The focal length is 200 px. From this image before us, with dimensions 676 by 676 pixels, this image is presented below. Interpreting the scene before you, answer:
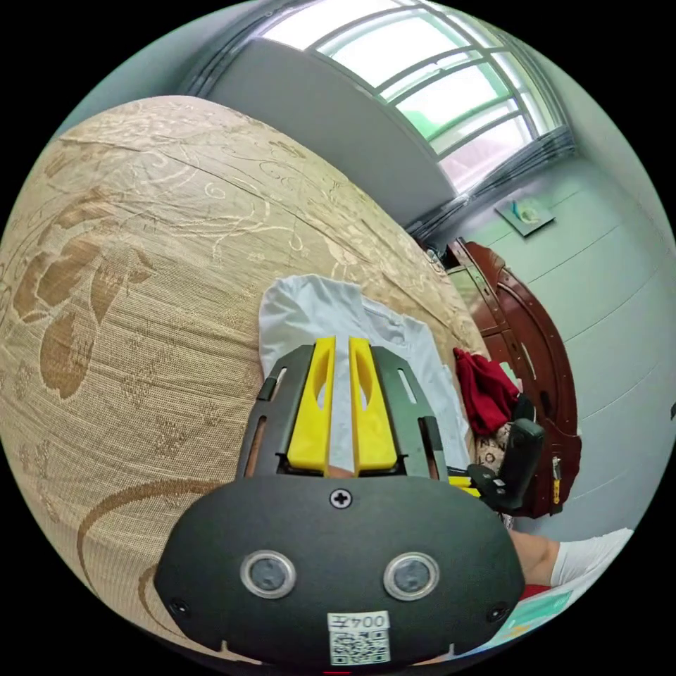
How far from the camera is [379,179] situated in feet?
4.582

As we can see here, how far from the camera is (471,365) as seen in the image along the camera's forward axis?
27.78 inches

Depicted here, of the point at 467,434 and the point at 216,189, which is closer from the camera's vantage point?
the point at 216,189

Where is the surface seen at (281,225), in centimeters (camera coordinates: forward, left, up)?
(33.3, 11.3, 22.8)

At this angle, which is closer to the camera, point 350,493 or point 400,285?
point 350,493

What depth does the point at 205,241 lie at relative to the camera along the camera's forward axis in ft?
0.682

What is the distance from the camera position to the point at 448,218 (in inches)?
67.51

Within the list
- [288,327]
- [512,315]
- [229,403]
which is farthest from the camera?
[512,315]

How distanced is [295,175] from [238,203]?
0.358m

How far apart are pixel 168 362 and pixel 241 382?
0.076 m

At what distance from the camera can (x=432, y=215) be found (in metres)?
1.726

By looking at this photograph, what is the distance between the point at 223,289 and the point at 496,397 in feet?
3.101

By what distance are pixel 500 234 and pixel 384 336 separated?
7.016ft

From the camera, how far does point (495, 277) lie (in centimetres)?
138.3

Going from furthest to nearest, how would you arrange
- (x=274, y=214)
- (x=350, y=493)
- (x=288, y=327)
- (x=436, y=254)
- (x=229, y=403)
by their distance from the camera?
(x=436, y=254) > (x=274, y=214) > (x=288, y=327) > (x=229, y=403) > (x=350, y=493)

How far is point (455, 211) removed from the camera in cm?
163.5

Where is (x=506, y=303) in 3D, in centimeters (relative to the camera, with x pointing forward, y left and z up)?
(127.7, -138.2, 33.8)

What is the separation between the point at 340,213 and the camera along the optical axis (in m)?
0.577

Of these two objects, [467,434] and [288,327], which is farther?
[467,434]

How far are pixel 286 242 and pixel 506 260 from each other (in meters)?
2.061

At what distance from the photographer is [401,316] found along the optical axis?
50.2cm

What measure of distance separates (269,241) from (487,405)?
0.879 m

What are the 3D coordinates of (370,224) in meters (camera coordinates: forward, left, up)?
(0.743, -0.127, 0.501)
